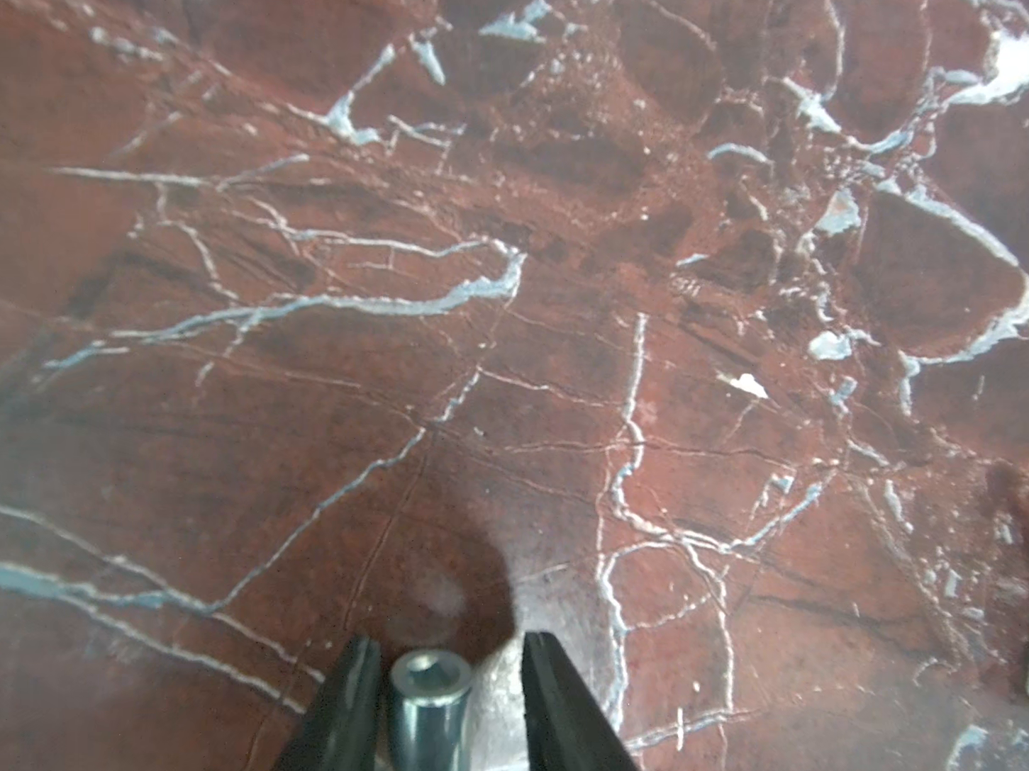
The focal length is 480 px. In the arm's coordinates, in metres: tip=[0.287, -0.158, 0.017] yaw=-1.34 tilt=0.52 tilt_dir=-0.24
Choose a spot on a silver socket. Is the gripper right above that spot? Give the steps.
Silver socket: pixel (427, 701)
Going straight down, the gripper lands at: (449, 652)
Error right in the picture: about -0.006 m
Error up in the picture: about -0.005 m
Picture right, in the arm's axes = (cos(yaw), sin(yaw)) = (cos(-1.34), sin(-1.34)) = (0.229, -0.973)
Picture up, in the arm's axes = (-sin(yaw), cos(yaw)) = (0.973, 0.229)
Move = error right * picture right + error up * picture up = -0.006 * (0.229, -0.973) + (-0.005) * (0.973, 0.229) = (-0.006, 0.005) m
Goal = tip + move = (0.287, -0.158) + (-0.006, 0.005) = (0.281, -0.153) m
Length of the move = sqrt((-0.006)^2 + 0.005^2) = 0.008 m
Lined up (within 0.02 m)? 0.008 < 0.02, so yes
